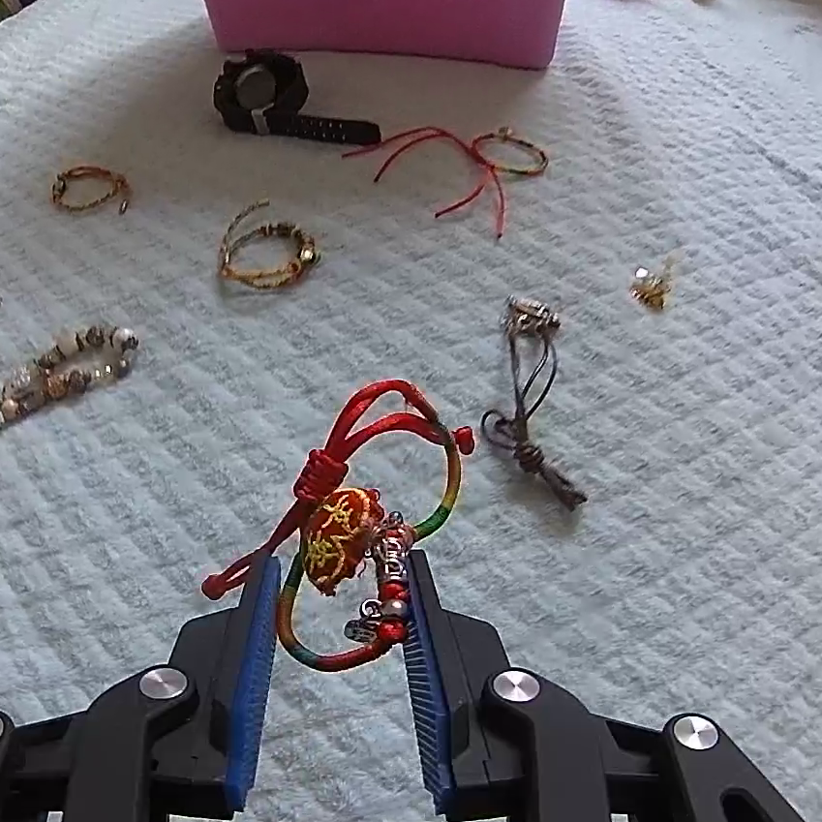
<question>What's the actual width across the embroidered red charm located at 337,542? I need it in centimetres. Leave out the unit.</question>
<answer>1.3</answer>
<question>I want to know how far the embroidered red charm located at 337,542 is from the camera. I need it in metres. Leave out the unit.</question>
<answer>0.115</answer>
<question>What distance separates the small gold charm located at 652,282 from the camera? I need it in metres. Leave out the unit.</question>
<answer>0.278</answer>
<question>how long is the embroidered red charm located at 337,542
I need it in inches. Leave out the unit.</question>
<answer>0.9</answer>
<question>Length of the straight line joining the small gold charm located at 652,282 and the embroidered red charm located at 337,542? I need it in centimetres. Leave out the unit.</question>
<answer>25.6</answer>
